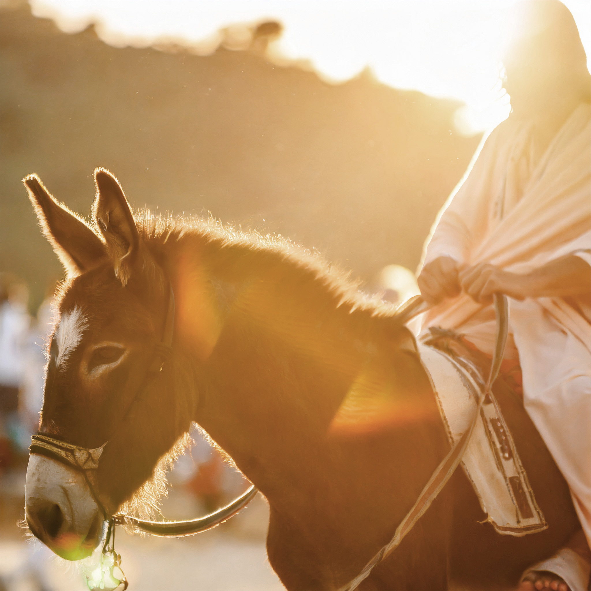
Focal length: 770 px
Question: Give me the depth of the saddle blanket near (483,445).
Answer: 118.7 centimeters

